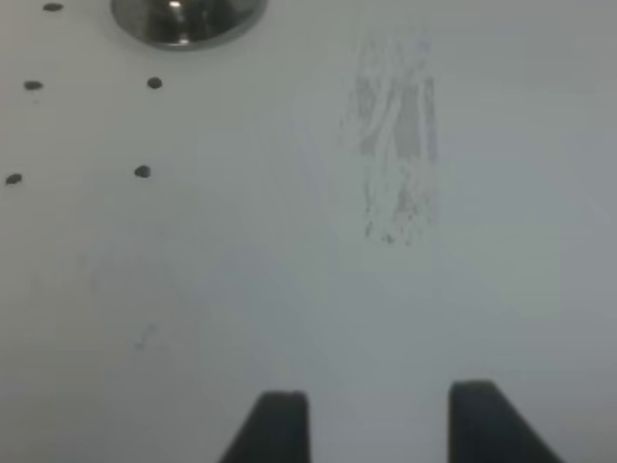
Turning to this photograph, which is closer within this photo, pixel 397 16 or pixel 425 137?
pixel 425 137

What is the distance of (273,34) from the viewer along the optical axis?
0.544 metres

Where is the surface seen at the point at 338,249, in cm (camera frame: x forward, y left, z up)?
(43.5, -1.5, -0.9)

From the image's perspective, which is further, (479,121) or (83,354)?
(479,121)

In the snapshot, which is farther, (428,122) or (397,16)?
(397,16)

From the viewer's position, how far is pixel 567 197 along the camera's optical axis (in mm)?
446

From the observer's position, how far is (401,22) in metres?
0.543

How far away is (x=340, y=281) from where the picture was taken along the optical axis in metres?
0.423

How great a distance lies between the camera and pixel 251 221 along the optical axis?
0.451 m

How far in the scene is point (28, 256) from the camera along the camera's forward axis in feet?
1.468

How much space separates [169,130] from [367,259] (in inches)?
5.69

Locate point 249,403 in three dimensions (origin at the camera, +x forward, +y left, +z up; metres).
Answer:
(0.385, 0.026, -0.074)

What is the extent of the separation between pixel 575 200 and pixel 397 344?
0.125 metres

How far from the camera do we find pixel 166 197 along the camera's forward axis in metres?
0.465

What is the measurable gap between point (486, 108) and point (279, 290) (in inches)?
6.47

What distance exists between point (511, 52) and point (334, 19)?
0.112m

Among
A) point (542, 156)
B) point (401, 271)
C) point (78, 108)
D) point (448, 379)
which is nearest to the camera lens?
point (448, 379)

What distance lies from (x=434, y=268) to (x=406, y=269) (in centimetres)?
1.3

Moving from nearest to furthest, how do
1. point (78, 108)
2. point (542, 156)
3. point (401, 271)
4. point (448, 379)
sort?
point (448, 379) < point (401, 271) < point (542, 156) < point (78, 108)

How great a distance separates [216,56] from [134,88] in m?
0.053

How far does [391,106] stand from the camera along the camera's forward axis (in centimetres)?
49.6

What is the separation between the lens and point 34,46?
551 mm

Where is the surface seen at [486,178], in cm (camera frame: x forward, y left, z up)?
(45.8, -9.3, 2.8)
